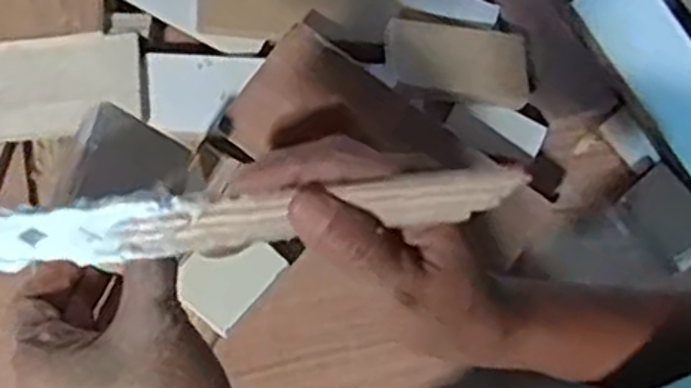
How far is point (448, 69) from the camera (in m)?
0.622
